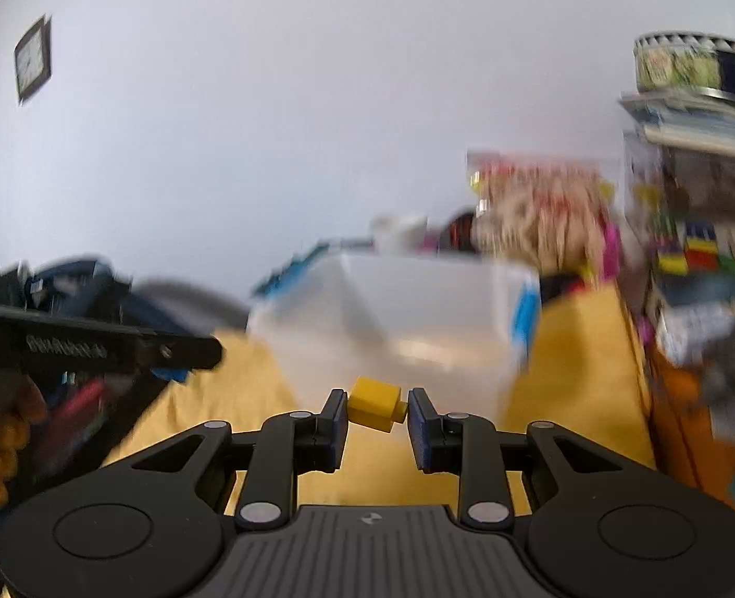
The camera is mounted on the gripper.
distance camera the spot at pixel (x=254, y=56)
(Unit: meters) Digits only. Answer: 0.671
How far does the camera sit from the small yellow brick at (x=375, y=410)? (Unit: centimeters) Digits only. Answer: 13.3
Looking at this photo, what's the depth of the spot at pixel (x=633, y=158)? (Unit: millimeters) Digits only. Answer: 488
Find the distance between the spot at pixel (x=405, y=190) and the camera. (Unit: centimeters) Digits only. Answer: 72.9
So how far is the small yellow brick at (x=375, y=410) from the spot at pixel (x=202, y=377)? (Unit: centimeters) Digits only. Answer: 45.9
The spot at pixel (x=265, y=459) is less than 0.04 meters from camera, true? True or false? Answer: false
